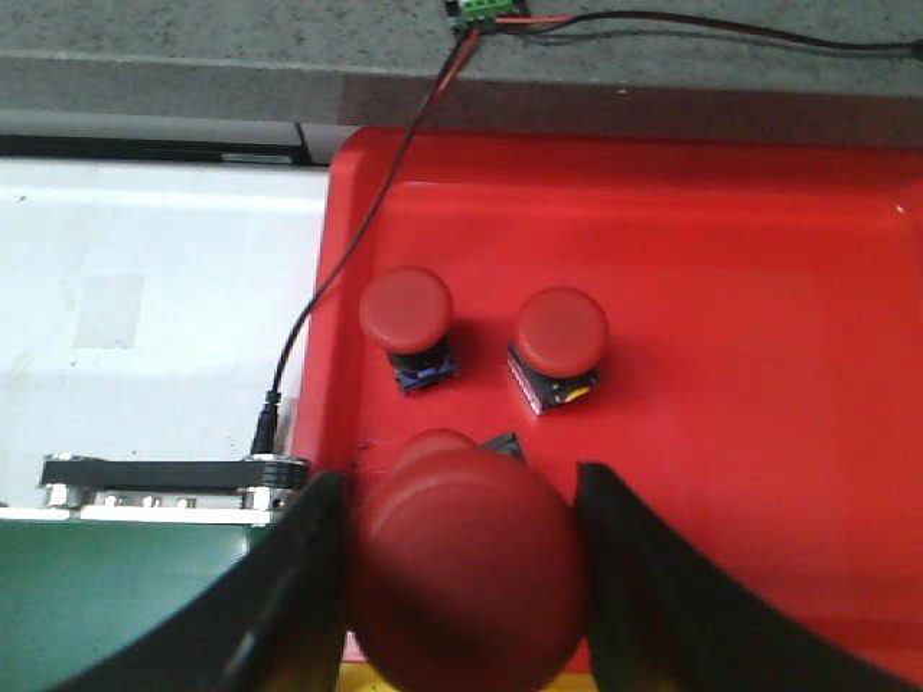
- Is the breadth of the red button at (x=563, y=327) smaller than 5 cm? Reply YES or NO.
- YES
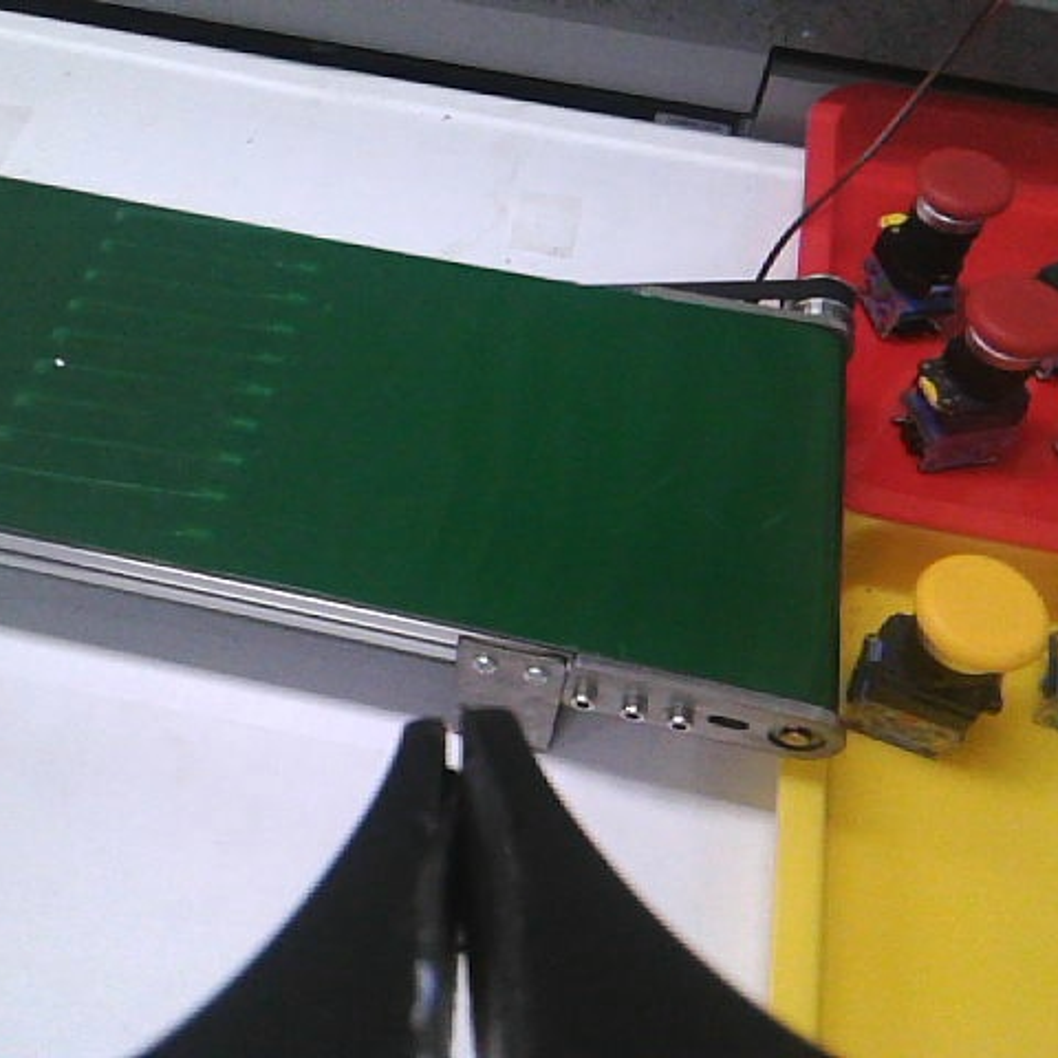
- Is the breadth of the yellow button at (x=979, y=611) smaller than 1.8 cm? Reply YES or NO.
- NO
